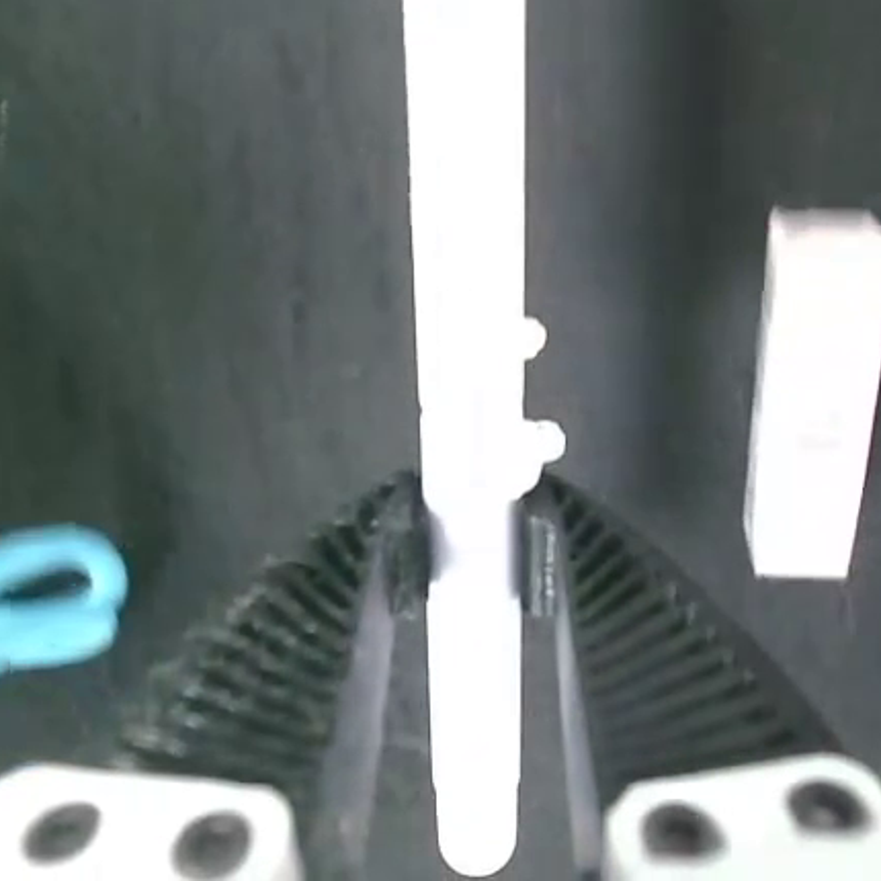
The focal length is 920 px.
**Question:** Tell me the width of the white block in the real world.
**Answer:** Looks like 19 mm.

**Question:** Need to know how long the white block is before moving on.
**Answer:** I make the white block about 62 mm.

**Question:** Say the depth of the white pen.
**Answer:** It's 109 mm away.

